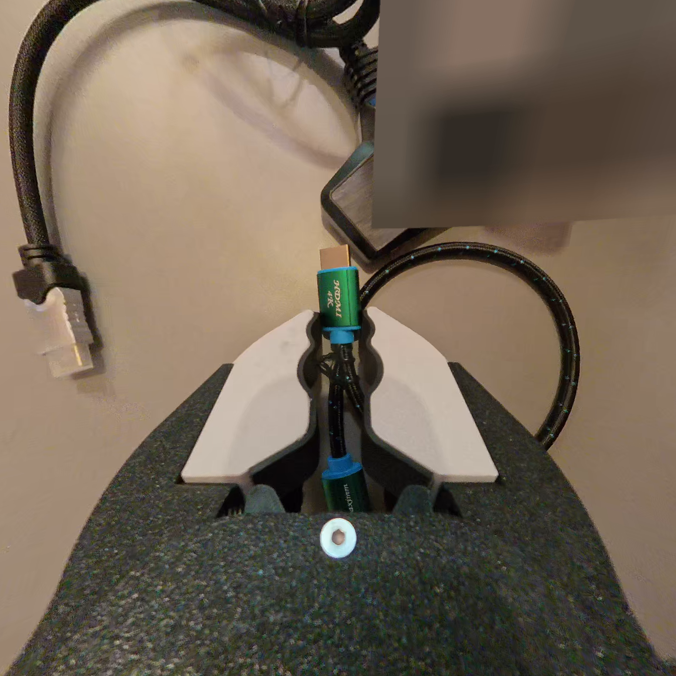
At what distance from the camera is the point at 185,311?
14.4cm

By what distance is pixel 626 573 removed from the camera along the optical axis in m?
0.153

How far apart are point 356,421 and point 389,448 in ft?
0.266

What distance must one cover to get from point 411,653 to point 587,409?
0.166 meters

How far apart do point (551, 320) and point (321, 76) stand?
0.170 metres

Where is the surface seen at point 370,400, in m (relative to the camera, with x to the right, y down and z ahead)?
(0.009, 0.017, 0.081)

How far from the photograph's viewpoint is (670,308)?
0.512ft

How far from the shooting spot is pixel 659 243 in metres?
0.156

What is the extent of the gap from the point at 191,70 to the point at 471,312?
18.3 centimetres

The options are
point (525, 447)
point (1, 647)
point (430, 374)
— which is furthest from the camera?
point (1, 647)

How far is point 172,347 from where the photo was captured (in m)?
0.143

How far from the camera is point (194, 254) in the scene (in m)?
0.144

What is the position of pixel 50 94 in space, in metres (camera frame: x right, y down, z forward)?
(-0.136, -0.115, 0.141)

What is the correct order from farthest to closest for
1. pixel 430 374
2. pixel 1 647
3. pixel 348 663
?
pixel 1 647, pixel 430 374, pixel 348 663

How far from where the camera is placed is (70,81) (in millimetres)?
142

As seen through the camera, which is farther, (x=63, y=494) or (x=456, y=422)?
(x=63, y=494)

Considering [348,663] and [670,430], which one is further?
[670,430]

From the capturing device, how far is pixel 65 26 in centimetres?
14.2

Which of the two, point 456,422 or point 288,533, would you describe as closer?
point 288,533

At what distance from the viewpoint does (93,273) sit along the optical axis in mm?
142

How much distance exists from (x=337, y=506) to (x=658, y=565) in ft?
0.567

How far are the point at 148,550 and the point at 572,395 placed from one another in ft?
0.582

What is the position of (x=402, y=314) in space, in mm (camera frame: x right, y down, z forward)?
(32, -12, 149)
